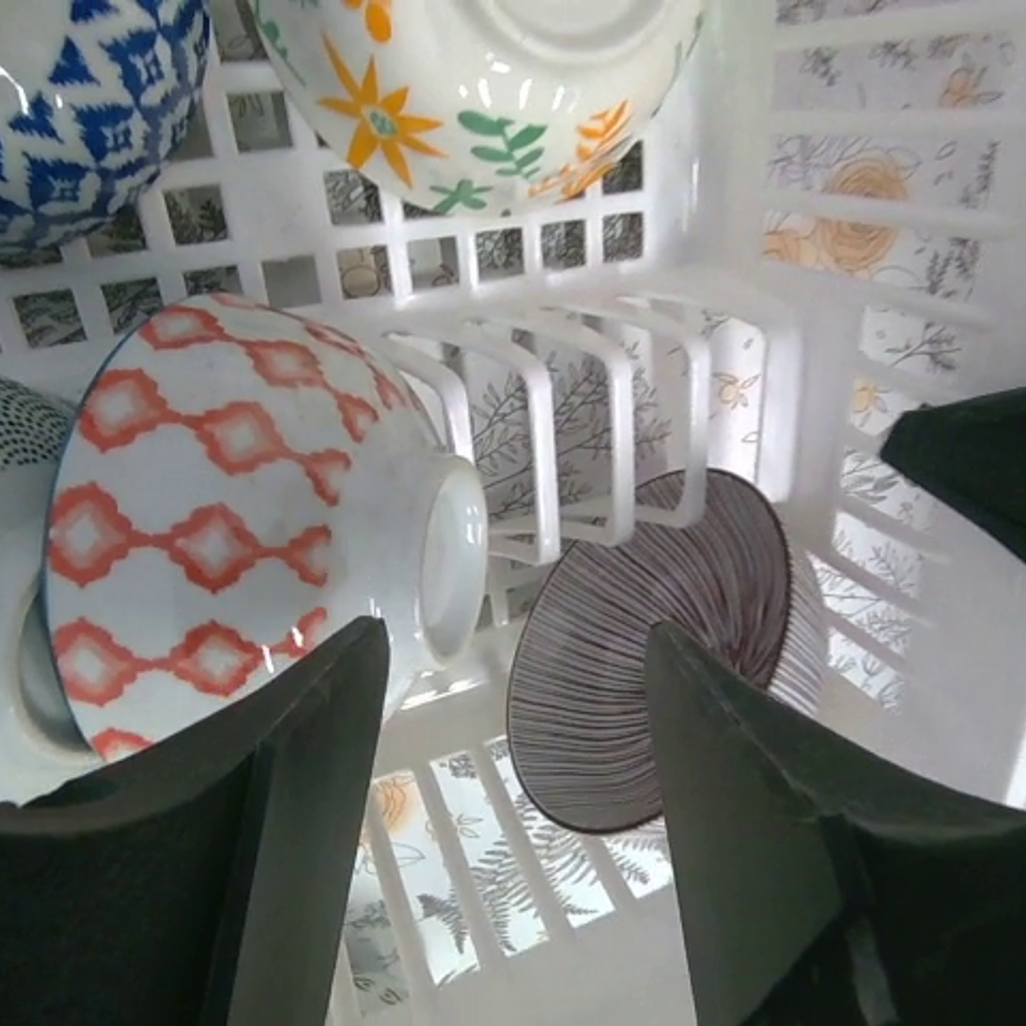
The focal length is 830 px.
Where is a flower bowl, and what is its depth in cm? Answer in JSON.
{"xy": [464, 86], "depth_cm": 17.5}
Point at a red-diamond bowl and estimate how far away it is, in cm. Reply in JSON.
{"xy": [229, 514], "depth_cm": 14.6}
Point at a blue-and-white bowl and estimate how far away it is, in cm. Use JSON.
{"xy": [16, 107], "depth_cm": 14.8}
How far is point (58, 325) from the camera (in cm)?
20.6
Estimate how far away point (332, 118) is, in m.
0.20
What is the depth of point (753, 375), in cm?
30.7
